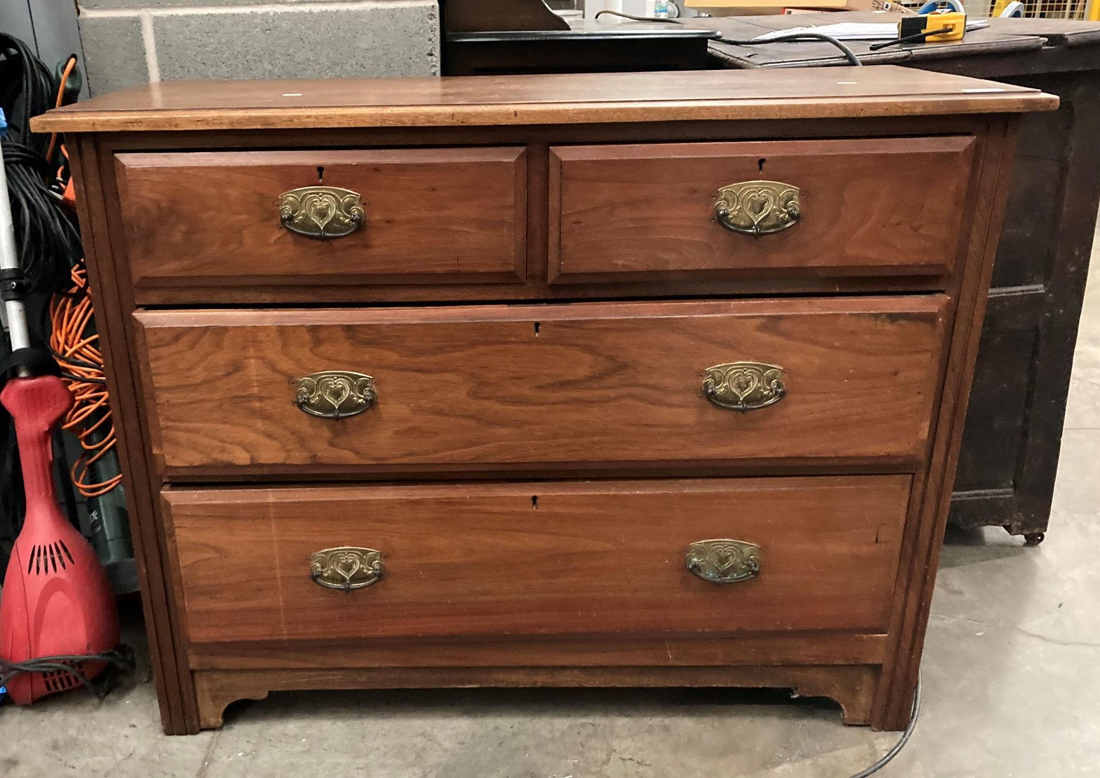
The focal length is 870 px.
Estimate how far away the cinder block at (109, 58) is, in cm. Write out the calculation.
Opposite edges: (108, 10), (118, 90)
True size across the line of sight ≈ 11.8 cm
Size in the image = √((118 − 108)² + (90 − 10)²) = 81 px
Distance from the camera = focal length × true size ÷ size in the image = 870 × 11.8 ÷ 81 = 126.7 cm
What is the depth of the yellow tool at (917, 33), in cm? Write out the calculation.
Opposite edges: (870, 46), (964, 35)
True size across the line of sight ≈ 14.4 cm
Size in the image = √((964 − 870)² + (46 − 35)²) = 95 px
Distance from the camera = focal length × true size ÷ size in the image = 870 × 14.4 ÷ 95 = 131.9 cm
